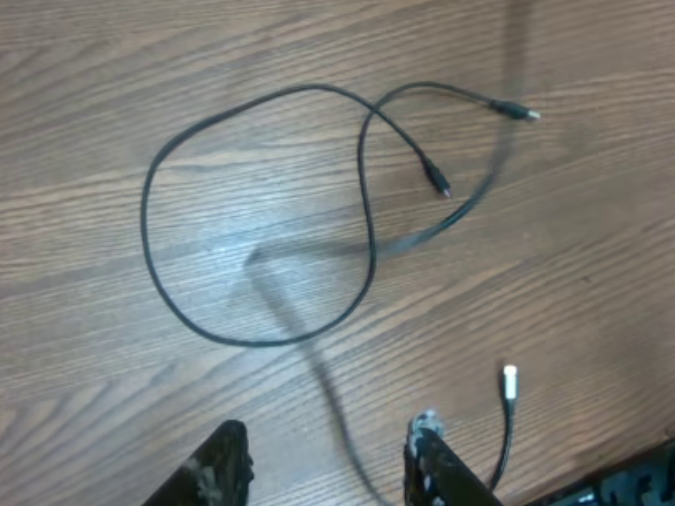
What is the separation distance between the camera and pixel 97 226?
0.432 meters

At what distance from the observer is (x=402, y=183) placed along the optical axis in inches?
19.78

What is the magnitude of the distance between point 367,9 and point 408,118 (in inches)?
4.67

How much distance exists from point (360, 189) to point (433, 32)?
7.44 inches

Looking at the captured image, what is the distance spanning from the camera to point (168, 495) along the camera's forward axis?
0.218 feet

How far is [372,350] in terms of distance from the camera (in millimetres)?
464

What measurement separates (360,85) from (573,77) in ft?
0.782

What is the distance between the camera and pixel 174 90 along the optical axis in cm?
47.0

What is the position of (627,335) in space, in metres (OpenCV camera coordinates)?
(0.285, 0.081, 0.526)

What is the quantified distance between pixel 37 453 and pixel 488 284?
396 mm

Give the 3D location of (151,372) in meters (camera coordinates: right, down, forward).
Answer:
(-0.145, 0.094, 0.420)

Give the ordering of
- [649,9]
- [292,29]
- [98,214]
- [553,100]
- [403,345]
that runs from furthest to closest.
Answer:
[649,9] → [553,100] → [292,29] → [403,345] → [98,214]

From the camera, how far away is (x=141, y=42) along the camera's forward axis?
1.548 ft

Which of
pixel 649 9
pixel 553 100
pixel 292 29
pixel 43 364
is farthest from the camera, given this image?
pixel 649 9

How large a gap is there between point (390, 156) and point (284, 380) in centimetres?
22.5

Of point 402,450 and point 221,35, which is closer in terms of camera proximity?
point 402,450

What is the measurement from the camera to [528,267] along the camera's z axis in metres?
0.516

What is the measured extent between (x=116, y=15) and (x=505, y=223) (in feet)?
1.311

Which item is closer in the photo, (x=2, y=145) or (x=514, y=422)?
(x=2, y=145)

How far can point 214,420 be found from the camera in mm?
423

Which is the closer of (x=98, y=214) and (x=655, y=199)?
(x=98, y=214)

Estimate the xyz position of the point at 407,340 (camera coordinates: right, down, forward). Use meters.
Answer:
(0.061, 0.077, 0.473)

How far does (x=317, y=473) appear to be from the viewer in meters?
0.433
